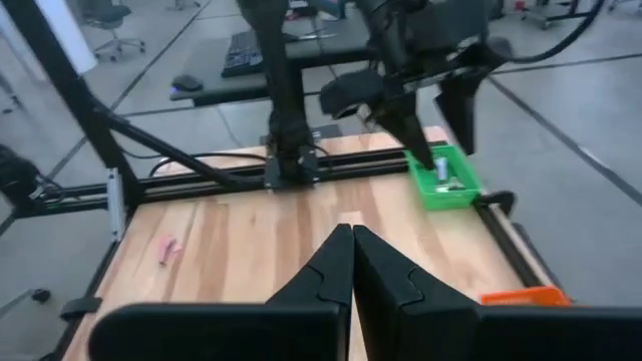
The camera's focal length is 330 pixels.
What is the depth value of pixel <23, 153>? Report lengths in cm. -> Roughly 266.5 centimeters.
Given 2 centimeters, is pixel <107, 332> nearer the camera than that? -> No.
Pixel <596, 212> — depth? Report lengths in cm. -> Roughly 171.0 centimeters.
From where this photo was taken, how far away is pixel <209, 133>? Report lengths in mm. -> Roughly 2656 millimeters.
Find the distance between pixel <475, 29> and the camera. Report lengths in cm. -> Roughly 25.6 centimeters.
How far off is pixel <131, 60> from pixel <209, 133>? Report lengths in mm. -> Roughly 2543 millimeters.
